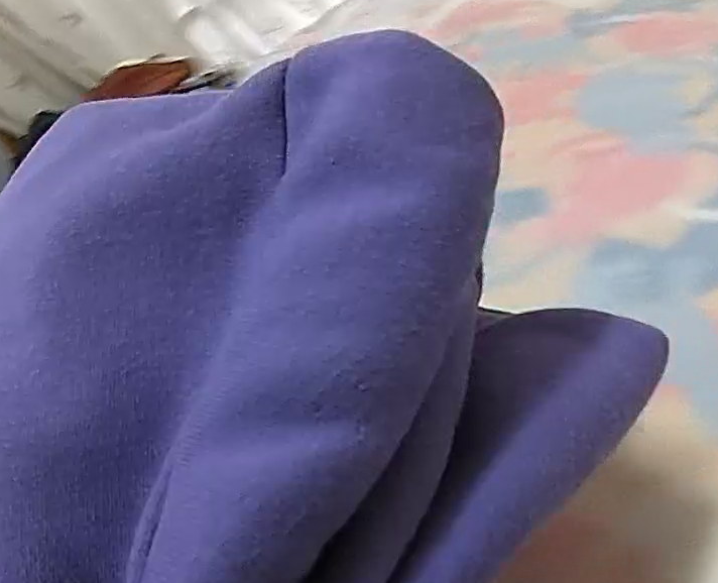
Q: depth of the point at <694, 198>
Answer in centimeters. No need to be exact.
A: 28
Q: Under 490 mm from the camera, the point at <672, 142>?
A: yes
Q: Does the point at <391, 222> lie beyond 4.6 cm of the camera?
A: yes
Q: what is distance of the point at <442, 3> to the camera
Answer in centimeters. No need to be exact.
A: 74
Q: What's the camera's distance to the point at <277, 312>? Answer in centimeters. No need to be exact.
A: 10
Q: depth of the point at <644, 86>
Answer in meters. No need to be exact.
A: 0.37
